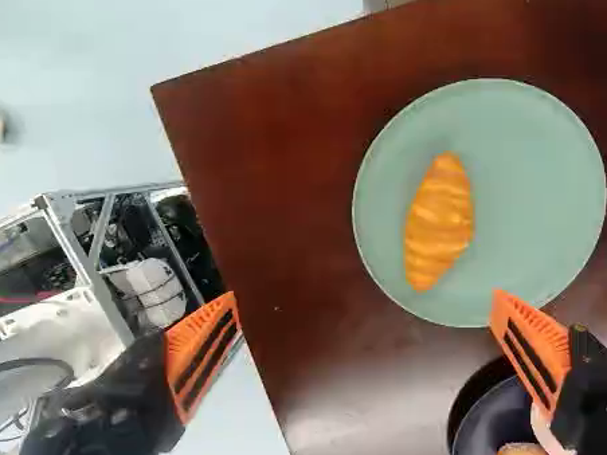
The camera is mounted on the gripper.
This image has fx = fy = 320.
Depth difference? point (196, 448) vs. the dark plate located at (473, 447).

1.017 meters

When you look at this picture and think about how far things are from the camera, which would you say is nearer, the croissant located at (439, 223) or point (155, 132)?

The croissant located at (439, 223)

I'd like the distance from the camera to point (47, 109).

1.246 meters

What's the distance to the green plate located at (533, 193) from the camera position?

0.295 meters

